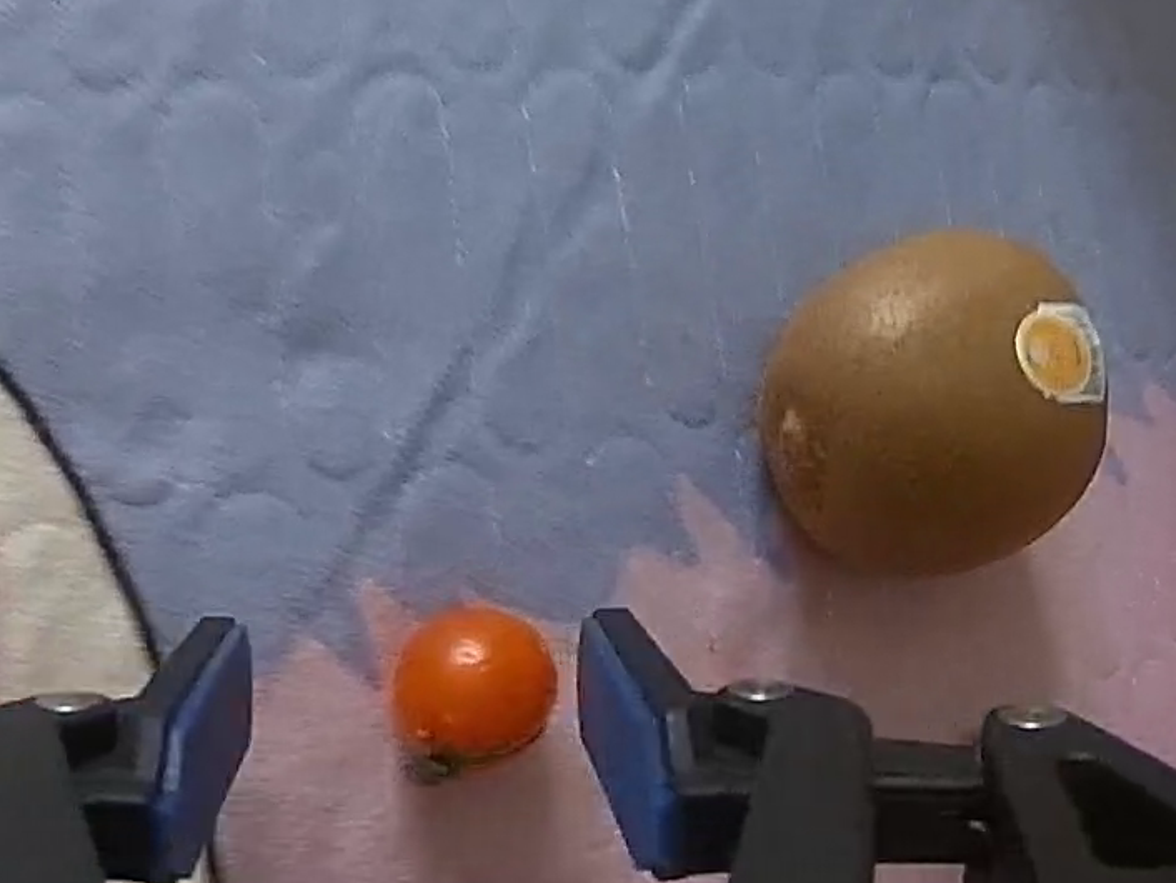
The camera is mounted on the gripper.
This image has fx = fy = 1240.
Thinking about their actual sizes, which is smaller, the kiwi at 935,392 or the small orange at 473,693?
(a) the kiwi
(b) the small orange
(b) the small orange
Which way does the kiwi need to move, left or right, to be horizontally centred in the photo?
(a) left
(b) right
(a) left
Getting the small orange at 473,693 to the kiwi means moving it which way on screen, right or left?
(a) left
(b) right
(b) right
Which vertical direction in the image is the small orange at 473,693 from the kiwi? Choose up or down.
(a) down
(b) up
(a) down
